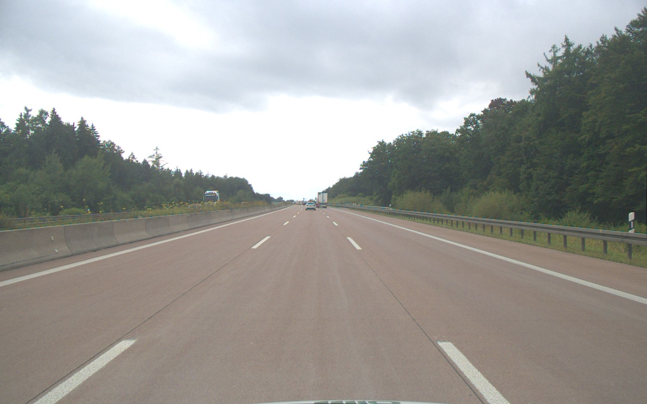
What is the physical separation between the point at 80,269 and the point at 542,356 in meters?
10.1

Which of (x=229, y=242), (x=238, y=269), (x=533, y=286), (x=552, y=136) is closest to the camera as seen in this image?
(x=533, y=286)

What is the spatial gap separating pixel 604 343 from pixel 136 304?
6259 mm

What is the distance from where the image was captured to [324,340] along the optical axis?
6.00 m

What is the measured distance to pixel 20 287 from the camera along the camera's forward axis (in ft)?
31.1

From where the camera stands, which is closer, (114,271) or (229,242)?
(114,271)

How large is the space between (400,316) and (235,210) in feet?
132

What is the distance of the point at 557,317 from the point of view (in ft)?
24.2

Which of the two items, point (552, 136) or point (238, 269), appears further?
point (552, 136)

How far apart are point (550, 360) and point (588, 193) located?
63200 mm

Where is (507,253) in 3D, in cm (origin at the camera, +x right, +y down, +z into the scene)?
(549, 161, 1674)

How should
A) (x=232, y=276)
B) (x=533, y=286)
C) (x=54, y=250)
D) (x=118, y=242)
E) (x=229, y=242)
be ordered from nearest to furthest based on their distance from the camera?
(x=533, y=286), (x=232, y=276), (x=54, y=250), (x=118, y=242), (x=229, y=242)

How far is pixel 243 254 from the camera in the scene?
1580 centimetres

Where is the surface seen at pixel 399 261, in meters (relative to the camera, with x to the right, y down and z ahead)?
(1.82, 1.55, 14.07)

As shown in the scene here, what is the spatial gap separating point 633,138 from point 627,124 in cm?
343

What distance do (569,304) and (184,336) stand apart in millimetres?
5756

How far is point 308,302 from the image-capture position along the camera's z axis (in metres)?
8.35

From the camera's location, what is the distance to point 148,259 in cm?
1417

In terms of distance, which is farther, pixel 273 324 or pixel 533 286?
pixel 533 286

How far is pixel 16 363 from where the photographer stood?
17.1ft

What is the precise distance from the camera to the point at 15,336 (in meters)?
6.04

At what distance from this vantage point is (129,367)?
16.6 ft

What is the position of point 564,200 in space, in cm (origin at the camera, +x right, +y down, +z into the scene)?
(2633, 21, 6083)
